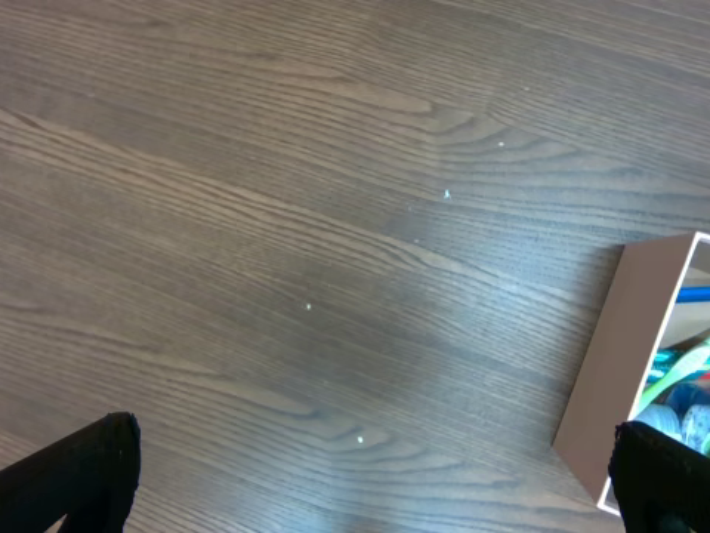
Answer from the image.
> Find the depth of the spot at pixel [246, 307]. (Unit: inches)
approximately 17.0 inches
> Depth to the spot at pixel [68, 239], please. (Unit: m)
approximately 0.455 metres
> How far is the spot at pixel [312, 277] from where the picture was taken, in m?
approximately 0.425 metres
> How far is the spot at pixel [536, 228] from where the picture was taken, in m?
approximately 0.403 metres
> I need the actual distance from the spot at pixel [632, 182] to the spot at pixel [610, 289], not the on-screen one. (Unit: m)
approximately 0.093 metres
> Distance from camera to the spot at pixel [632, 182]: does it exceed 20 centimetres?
yes
